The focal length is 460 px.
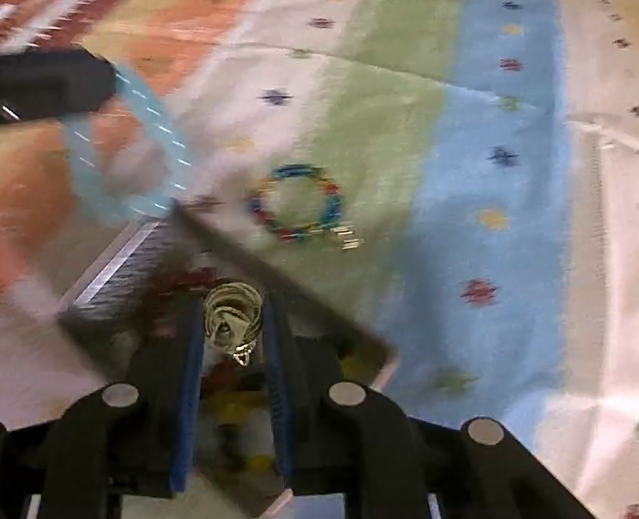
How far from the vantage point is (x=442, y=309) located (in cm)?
26.4

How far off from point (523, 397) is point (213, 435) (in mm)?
170

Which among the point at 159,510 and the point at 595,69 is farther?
the point at 595,69

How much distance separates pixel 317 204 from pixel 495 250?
0.125 metres

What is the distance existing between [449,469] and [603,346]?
0.223 meters

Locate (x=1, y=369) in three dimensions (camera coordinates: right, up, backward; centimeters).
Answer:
(-17.3, -6.9, -20.4)

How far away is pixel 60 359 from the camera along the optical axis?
0.232m

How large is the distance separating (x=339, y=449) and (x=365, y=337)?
112 mm

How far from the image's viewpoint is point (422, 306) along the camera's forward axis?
0.874 ft

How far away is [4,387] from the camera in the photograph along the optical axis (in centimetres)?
19.8

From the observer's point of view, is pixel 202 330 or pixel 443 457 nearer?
pixel 443 457

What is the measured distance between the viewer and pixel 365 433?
7.4cm

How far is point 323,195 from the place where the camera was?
0.312m

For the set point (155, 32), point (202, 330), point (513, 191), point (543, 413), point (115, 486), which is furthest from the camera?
point (155, 32)

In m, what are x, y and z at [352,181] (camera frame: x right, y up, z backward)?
(0.023, 0.054, -0.317)

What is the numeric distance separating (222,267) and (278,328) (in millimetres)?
161

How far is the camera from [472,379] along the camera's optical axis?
0.237 metres

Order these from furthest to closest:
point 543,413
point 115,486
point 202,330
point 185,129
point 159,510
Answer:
point 185,129
point 543,413
point 159,510
point 202,330
point 115,486

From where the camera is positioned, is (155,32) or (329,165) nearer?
(329,165)

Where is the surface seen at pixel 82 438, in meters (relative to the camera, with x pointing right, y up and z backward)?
(-0.038, -0.032, -0.064)

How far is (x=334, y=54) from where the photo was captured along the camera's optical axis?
0.383 m

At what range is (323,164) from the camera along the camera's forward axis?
1.066 feet

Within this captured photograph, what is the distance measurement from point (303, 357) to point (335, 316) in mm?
97
